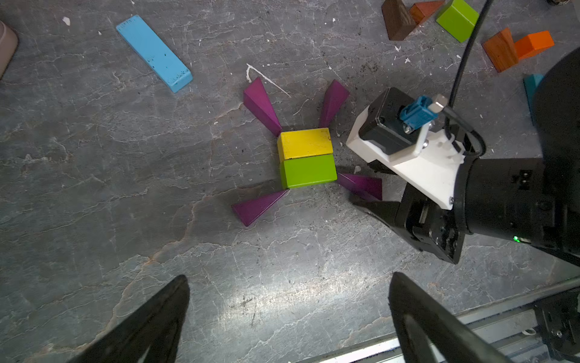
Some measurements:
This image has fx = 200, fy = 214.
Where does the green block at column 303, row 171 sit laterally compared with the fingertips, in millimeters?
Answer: 15 mm to the right or so.
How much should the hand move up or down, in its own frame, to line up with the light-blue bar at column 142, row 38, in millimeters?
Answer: Go 112 mm up.
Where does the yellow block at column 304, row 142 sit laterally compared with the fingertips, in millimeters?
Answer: 18 mm to the right or so.
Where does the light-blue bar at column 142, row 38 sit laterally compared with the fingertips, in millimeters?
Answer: 164 mm to the left or so.
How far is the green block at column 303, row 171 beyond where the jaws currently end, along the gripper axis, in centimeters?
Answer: About 13.9 cm.
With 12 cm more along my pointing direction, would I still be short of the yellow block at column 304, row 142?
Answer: yes
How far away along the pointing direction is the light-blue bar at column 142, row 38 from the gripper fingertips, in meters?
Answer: Estimated 0.202 m.
